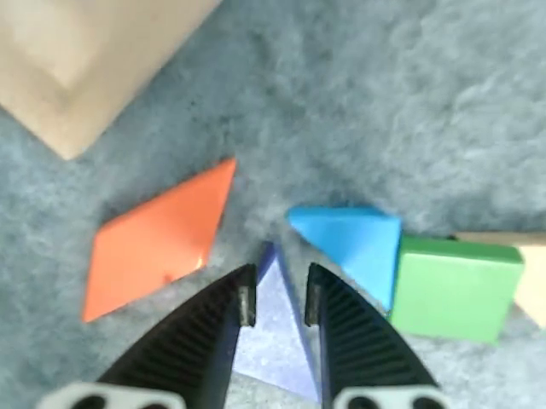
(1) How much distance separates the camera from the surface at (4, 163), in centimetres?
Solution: 11.7 cm
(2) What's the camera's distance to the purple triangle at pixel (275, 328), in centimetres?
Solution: 13.4 cm
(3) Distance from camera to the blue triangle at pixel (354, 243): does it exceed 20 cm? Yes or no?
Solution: no
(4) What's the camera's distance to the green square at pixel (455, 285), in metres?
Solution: 0.118 m
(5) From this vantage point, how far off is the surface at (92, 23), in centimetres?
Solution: 10.1 cm
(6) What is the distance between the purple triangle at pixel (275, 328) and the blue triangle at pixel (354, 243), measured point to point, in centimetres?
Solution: 4.3 cm
